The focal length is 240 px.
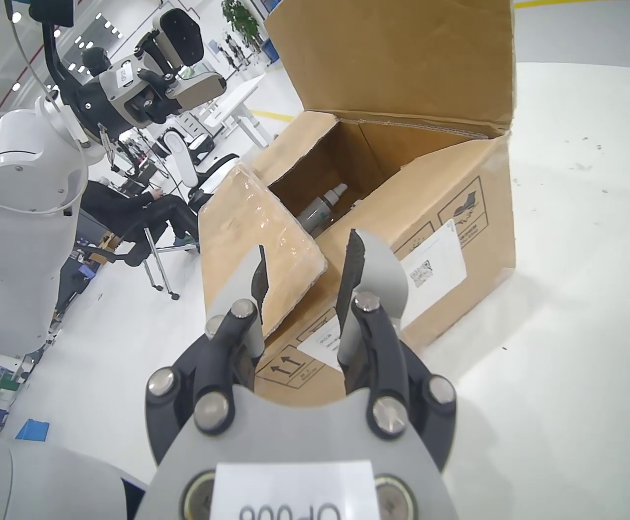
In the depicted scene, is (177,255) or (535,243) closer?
(535,243)

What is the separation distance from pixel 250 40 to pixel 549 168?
7.17 m

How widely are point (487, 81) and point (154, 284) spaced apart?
2.83 m

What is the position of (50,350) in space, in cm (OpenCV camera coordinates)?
(-418.8, 159.2, 357.6)

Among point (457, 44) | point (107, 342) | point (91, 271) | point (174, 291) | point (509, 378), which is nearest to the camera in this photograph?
point (457, 44)

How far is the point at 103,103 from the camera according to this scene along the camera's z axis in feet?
0.72

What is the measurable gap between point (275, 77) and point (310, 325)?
222.75 inches

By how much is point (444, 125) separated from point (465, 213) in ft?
0.21

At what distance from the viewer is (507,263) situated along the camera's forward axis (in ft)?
0.68

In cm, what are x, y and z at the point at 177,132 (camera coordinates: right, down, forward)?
(-109.0, -102.4, 195.1)

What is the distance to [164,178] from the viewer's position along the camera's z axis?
4374 mm

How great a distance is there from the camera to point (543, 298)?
0.20 metres

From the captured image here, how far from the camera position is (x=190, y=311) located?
1778 mm

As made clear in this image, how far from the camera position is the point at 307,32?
0.685 ft

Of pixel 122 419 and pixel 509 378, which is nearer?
pixel 509 378

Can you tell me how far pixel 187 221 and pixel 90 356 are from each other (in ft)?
6.60

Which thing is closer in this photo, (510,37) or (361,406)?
(361,406)

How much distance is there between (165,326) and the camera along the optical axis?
1.90m

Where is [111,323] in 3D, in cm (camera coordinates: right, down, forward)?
(-223.6, 80.3, 263.6)

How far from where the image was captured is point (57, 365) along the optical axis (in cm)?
300.9

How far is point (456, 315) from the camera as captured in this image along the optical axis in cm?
21.9

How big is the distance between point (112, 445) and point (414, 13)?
8.178 ft

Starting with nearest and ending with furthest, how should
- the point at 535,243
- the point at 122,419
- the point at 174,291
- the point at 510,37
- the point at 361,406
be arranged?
the point at 361,406 → the point at 510,37 → the point at 535,243 → the point at 122,419 → the point at 174,291
